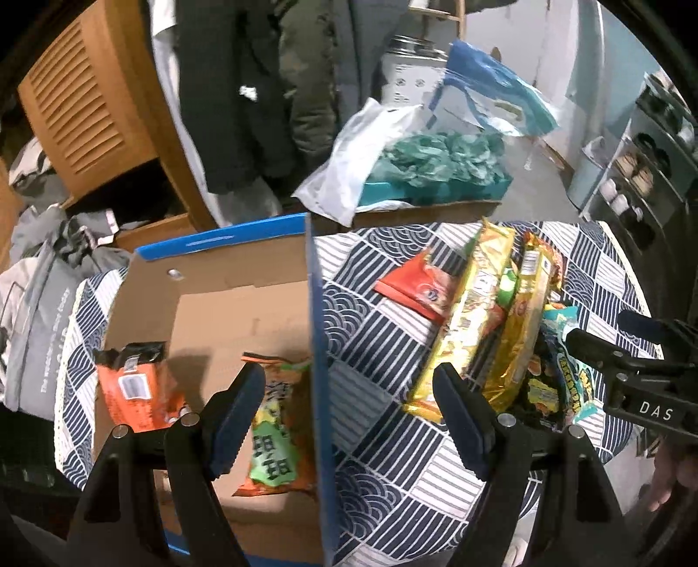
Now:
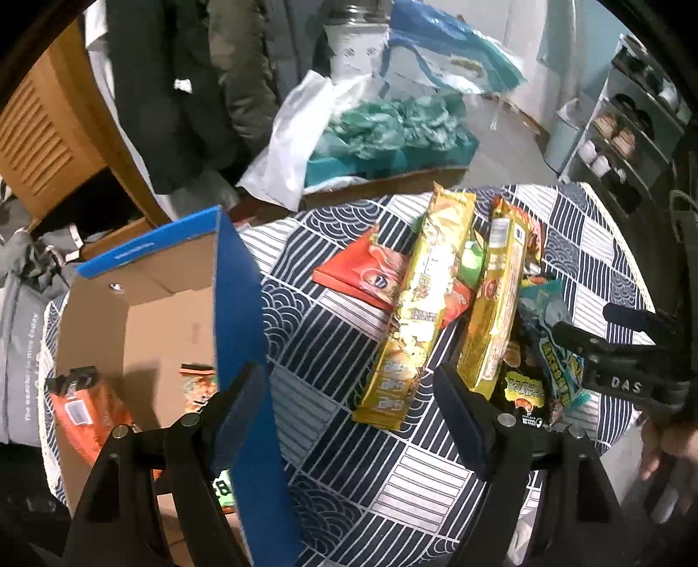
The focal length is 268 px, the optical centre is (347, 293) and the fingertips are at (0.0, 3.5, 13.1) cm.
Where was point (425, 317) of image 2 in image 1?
[472, 326]
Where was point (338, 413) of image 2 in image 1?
[390, 404]
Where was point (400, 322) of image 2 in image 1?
[451, 328]
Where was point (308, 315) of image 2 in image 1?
[369, 319]
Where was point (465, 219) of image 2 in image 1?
[506, 249]
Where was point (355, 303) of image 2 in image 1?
[408, 312]
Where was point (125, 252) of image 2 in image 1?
[198, 241]
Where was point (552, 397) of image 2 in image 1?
[565, 404]
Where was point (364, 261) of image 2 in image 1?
[419, 277]
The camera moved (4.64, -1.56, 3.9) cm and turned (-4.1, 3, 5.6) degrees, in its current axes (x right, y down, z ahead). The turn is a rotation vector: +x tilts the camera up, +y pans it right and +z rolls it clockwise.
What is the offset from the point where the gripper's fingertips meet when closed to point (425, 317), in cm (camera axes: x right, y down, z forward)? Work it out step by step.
Match in image 1: (472, 326)
Lens distortion: too large to triangulate
Depth by eye: about 20.1 cm
Right of the camera: about 6.1 cm
Down from the camera: about 1.8 cm
From the fingertips = (right, down, depth) - fingertips = (6.1, 1.8, 20.1) - (0.0, 3.5, 13.1) = (6.1, -1.7, 7.0) cm
Between the fingers? no
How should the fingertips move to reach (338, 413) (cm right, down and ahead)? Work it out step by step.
Match in image 1: (390, 404)
Lens distortion: too large to triangulate
Depth by eye: about 21.5 cm
Right of the camera: about -0.8 cm
Down from the camera: about 10.3 cm
From the fingertips = (right, down, depth) - fingertips = (-0.8, 10.3, 21.5) - (0.0, 3.5, 13.1) = (-0.8, 6.8, 8.4) cm
Between the fingers? no
